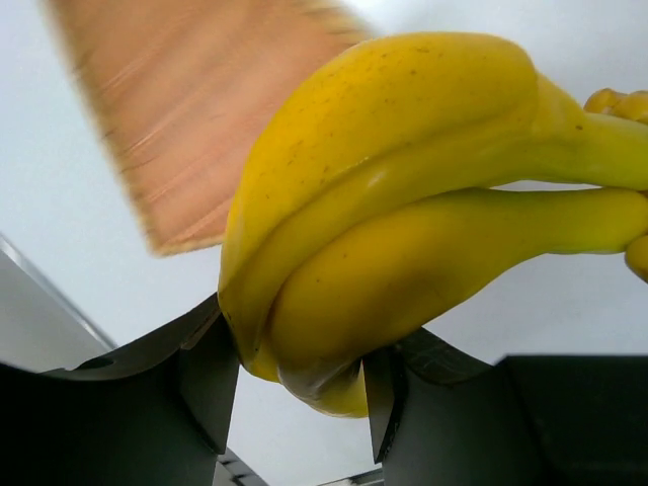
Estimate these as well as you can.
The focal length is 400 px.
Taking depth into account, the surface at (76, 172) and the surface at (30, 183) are 6 cm apart.
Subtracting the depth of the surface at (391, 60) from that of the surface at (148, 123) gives 22 cm.
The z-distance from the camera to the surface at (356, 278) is 9 cm.
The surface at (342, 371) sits 11 cm from the camera.
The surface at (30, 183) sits 37 cm from the camera.
